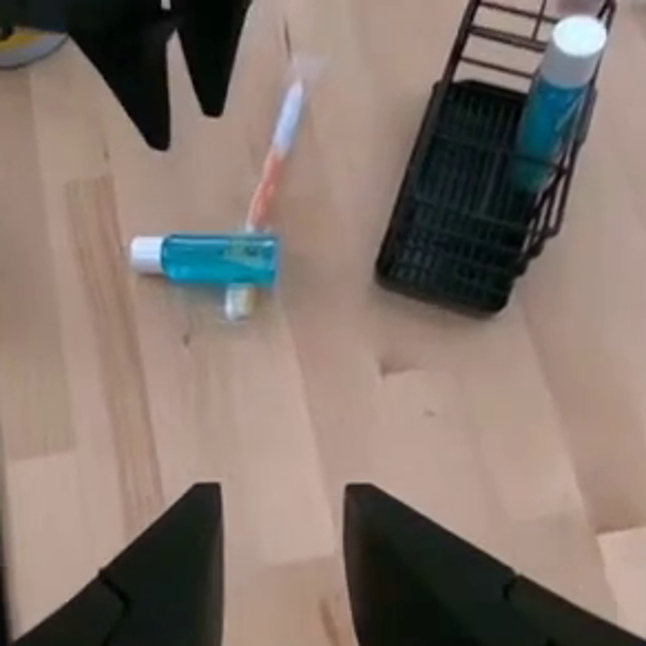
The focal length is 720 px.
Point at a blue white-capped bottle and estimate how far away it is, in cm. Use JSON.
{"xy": [565, 76], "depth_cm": 32.3}
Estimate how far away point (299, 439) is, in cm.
42.3
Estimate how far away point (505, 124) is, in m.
0.470
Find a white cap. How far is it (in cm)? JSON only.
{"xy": [578, 34], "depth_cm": 31.3}
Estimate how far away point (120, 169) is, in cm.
47.9
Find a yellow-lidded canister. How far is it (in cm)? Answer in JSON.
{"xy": [3, 45], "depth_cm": 48.6}
